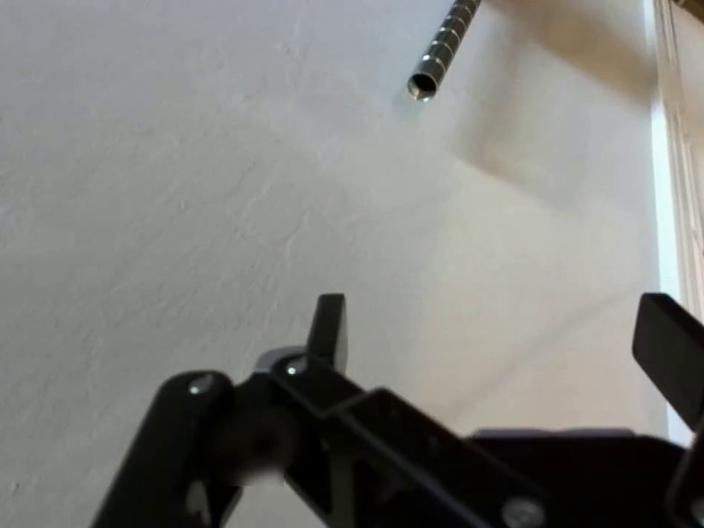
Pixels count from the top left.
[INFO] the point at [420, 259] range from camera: 34.7 cm.
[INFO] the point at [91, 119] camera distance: 30.1 cm.
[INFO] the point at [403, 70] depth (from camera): 44.5 cm.
